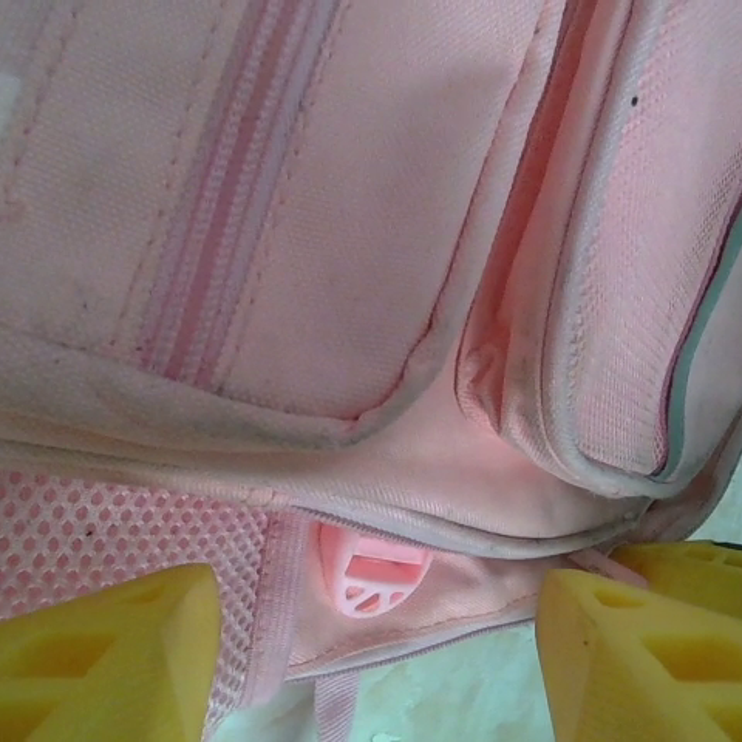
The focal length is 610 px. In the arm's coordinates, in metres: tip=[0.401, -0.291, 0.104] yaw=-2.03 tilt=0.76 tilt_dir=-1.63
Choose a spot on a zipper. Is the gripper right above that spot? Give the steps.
Zipper: pixel (203, 274)
Spot straight below the gripper: (243, 513)
Gap right in the image ≈ -0.019 m
Gap up in the image ≈ 0.049 m
Image right, in the arm's axes = (cos(yaw), sin(yaw)) = (cos(-2.03), sin(-2.03)) = (-0.443, -0.896)
Image up, in the arm's axes = (-sin(yaw), cos(yaw)) = (0.896, -0.443)
Move = gap right × image right + gap up × image up = -0.019 × (-0.443, -0.896) + 0.049 × (0.896, -0.443) = (0.052, -0.005) m
Target = tip + move = (0.401, -0.291) + (0.052, -0.005) = (0.453, -0.296) m
Distance to move = √(0.052² + (-0.005)²) = 0.052 m
Lined up (within 0.02 m)? 0.052 ≥ 0.02, so no
